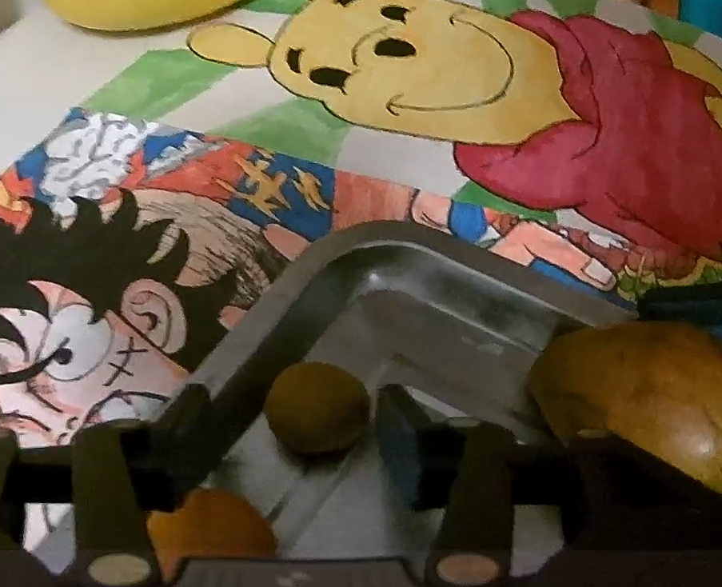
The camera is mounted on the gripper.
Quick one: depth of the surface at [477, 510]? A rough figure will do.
About 8 cm.
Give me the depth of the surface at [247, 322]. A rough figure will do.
About 19 cm.
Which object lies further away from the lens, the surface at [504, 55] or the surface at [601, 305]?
The surface at [504, 55].
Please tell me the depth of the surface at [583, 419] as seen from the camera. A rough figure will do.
About 14 cm.
